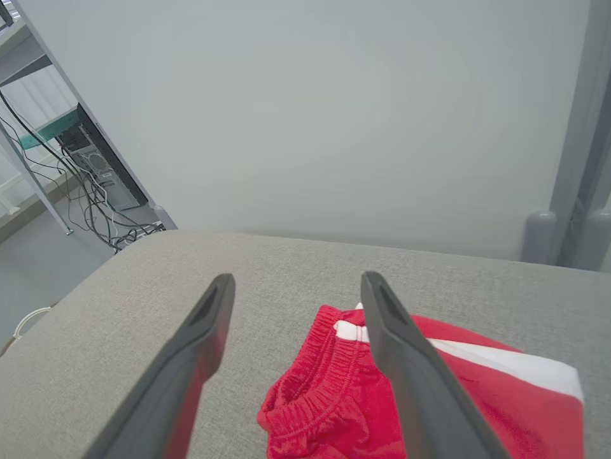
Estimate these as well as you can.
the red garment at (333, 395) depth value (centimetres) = 17.0
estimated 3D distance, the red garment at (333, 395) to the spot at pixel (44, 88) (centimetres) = 235.7
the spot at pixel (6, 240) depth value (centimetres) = 168.3
